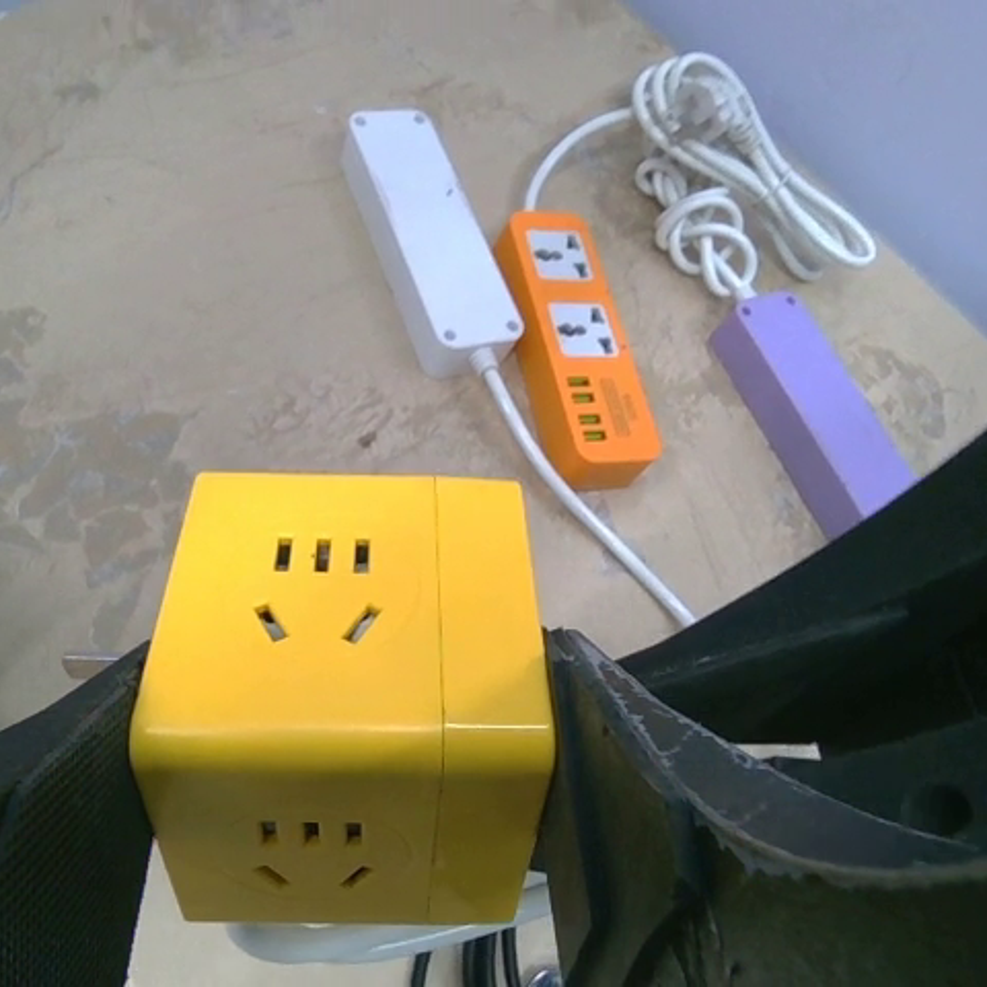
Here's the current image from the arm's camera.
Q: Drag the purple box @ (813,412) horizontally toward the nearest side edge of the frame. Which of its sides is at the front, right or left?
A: right
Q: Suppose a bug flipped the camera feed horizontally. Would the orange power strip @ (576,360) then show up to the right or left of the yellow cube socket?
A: left
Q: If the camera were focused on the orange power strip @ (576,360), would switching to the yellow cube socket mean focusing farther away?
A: no
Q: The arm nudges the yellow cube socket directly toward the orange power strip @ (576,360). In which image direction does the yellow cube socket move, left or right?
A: right
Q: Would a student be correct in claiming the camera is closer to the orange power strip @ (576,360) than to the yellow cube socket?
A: no
